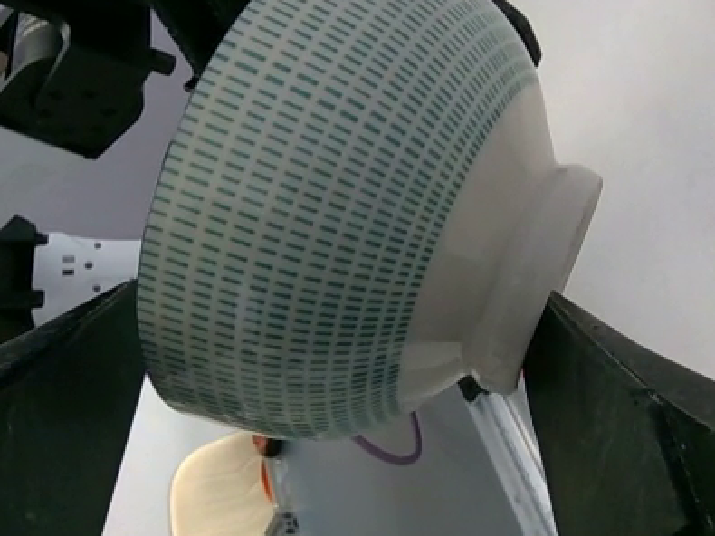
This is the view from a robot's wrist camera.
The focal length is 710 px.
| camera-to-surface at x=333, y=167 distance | 10.7 centimeters. |
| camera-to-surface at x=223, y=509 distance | 163.1 centimeters. |
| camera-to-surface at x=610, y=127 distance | 47.2 centimeters. |
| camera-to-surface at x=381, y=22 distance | 11.1 centimeters. |
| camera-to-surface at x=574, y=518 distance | 11.2 centimeters. |
